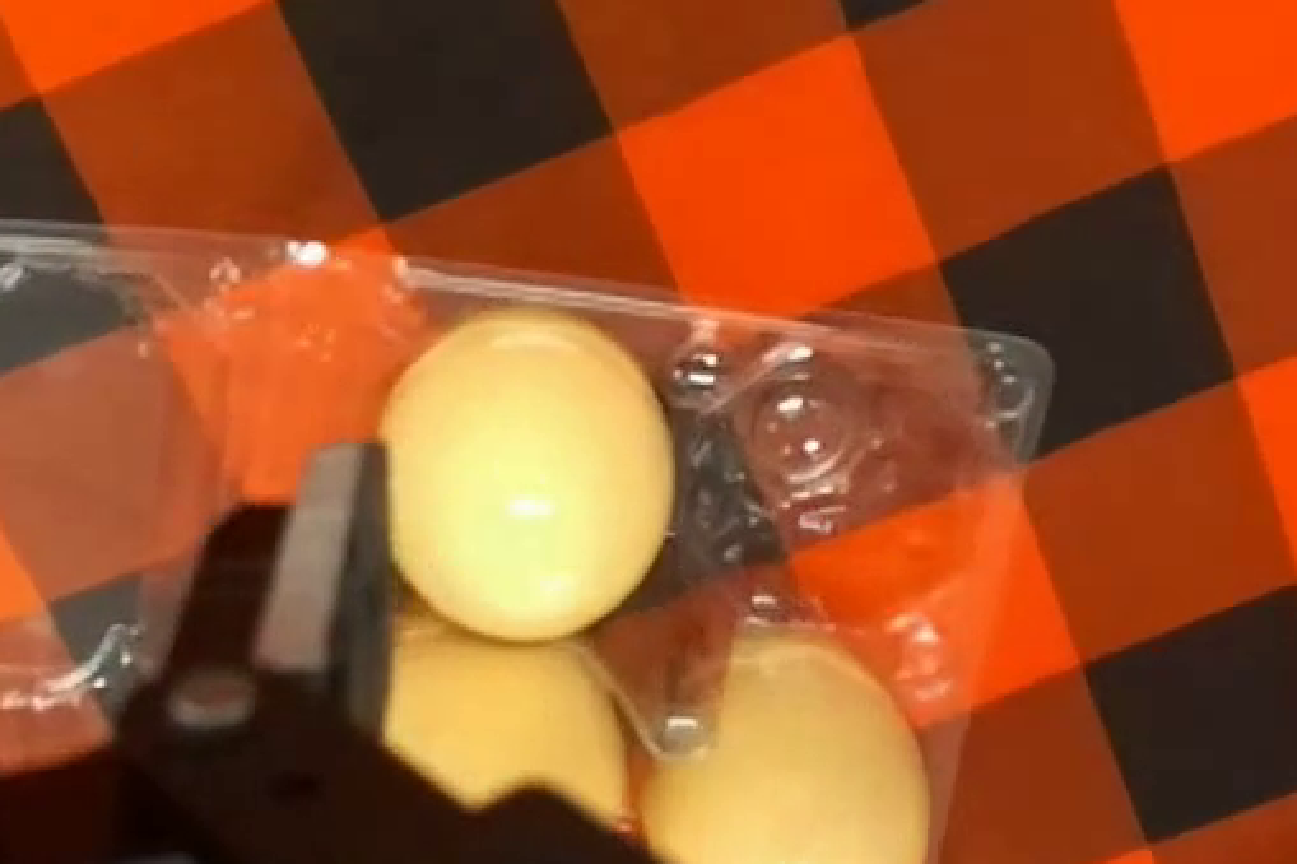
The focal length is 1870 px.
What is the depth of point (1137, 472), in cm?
31.6
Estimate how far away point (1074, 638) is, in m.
0.324
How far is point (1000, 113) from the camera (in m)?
0.299
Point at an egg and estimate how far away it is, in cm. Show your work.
Position in the image: (523, 419)
Edge pixels: (512, 308), (547, 638)
Size in pixels = sqrt((547 - 512)**2 + (638 - 308)**2) = 332 px
Physical size ~ 4.8 cm
Depth = focal length * physical size / size in pixels = 1870 * 4.8 / 332 = 27.0 cm
